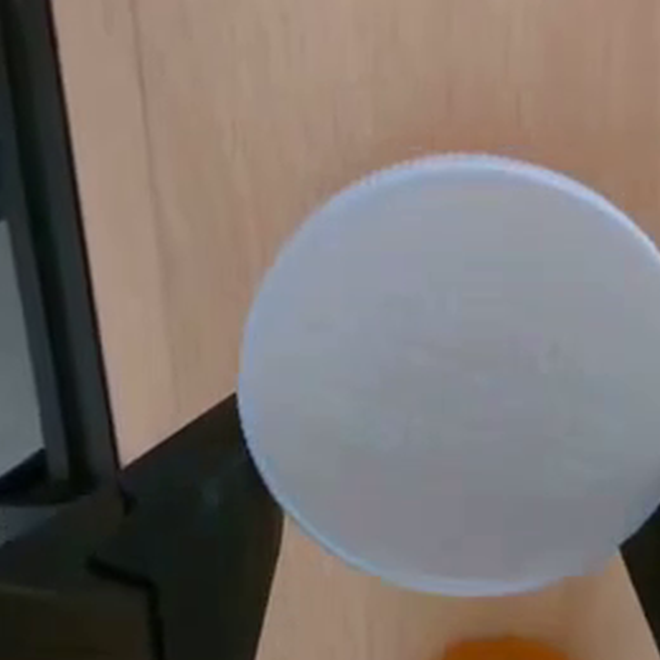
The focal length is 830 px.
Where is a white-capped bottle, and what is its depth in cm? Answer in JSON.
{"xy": [473, 369], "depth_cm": 7.6}
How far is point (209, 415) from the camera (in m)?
0.091
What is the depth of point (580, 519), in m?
0.078
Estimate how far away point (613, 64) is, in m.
0.139
